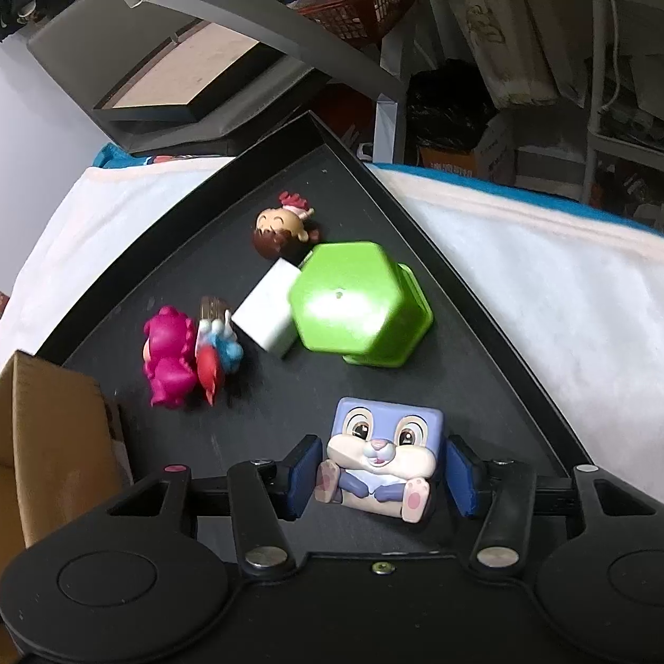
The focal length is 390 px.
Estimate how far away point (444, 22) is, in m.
0.54
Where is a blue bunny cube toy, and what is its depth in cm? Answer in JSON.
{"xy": [383, 455], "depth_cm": 12.4}
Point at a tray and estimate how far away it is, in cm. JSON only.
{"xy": [488, 338], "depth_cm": 18.4}
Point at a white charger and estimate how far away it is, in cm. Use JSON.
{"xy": [269, 315], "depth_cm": 21.5}
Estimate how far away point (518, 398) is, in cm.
18.2
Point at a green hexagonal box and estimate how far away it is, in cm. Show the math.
Location: (356, 312)
Endpoints: (345, 358), (380, 244)
Size in the image = sqrt((380 - 345)^2 + (358 - 244)^2) = 119 px
Actual size ≈ 5.1 cm
Distance from the camera = focal length * actual size / size in the image = 390 * 5.1 / 119 = 16.7 cm
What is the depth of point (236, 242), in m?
0.28
